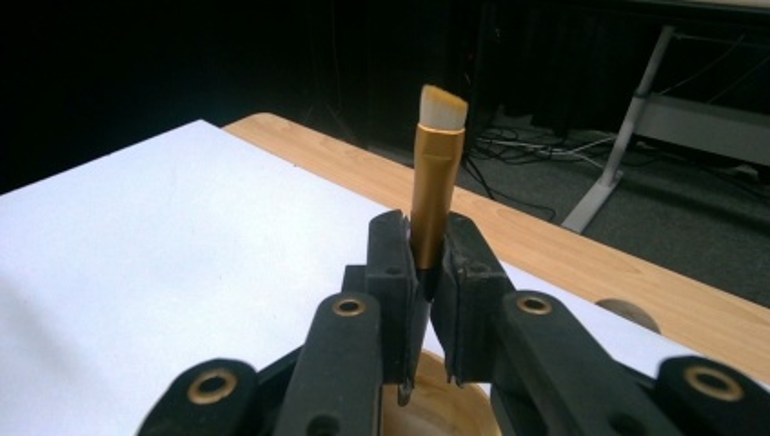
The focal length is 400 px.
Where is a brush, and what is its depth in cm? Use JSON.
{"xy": [440, 137], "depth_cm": 8.0}
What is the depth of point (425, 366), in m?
0.179
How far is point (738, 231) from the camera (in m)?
1.343
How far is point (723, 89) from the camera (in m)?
1.399
